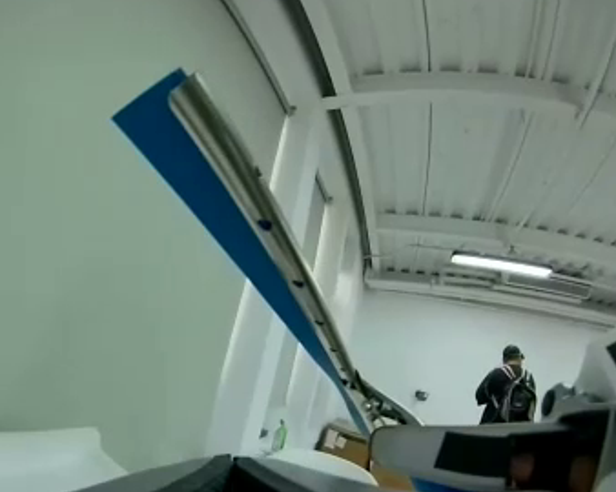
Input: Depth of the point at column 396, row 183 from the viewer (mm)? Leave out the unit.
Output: 2890
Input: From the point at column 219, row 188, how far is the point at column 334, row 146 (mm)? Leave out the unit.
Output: 2304
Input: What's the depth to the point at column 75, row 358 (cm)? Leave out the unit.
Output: 50
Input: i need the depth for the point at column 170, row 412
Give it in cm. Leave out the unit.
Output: 82
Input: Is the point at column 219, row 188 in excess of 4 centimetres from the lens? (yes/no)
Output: Yes
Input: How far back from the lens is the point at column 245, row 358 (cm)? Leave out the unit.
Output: 119
